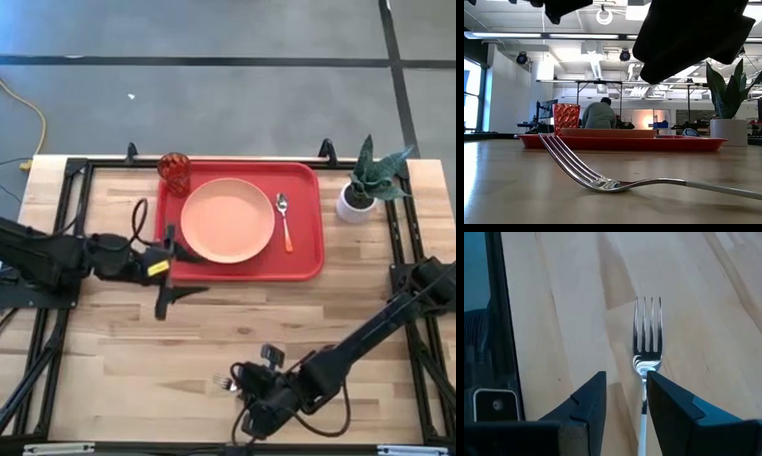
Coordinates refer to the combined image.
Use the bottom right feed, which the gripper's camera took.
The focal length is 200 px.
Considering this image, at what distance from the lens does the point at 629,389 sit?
171 mm

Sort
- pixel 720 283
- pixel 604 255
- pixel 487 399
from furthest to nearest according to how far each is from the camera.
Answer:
pixel 604 255, pixel 720 283, pixel 487 399

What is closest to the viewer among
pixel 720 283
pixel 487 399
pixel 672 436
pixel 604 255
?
pixel 672 436

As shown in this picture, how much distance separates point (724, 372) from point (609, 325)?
10.4 centimetres

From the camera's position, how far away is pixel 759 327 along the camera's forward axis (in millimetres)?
166

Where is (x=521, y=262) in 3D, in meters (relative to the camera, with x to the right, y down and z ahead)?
(-0.106, -0.093, 0.230)

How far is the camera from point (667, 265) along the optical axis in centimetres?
19.5

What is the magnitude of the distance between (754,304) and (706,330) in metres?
0.05

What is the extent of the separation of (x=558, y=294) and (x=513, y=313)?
0.173 ft

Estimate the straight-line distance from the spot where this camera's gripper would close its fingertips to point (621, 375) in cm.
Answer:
6.6

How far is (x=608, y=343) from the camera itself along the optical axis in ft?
0.60

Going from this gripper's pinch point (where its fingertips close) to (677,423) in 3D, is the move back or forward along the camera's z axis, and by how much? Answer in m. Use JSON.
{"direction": "back", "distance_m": 0.041}

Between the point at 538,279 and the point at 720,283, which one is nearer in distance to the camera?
the point at 720,283

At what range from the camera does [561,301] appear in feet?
0.67

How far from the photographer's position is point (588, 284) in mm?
205

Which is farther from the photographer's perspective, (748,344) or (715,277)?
(715,277)

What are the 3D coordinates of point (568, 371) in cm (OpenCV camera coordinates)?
(-4.1, 2.5, 18.4)

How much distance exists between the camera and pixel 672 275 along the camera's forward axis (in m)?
0.19

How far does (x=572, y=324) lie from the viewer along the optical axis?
0.642ft

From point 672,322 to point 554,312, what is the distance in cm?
11.5

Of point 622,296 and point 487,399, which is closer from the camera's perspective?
point 487,399

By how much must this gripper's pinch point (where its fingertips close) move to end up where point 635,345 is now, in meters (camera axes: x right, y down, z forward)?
(0.011, -0.018, 0.069)

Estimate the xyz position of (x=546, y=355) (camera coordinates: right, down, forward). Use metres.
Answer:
(-0.064, 0.011, 0.192)

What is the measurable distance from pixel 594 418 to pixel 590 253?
0.638 feet

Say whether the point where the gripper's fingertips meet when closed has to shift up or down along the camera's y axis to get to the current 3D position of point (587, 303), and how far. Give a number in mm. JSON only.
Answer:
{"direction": "up", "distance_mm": 59}

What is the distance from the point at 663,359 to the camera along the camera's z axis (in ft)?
0.57

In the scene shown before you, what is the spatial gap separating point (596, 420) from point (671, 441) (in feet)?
0.10
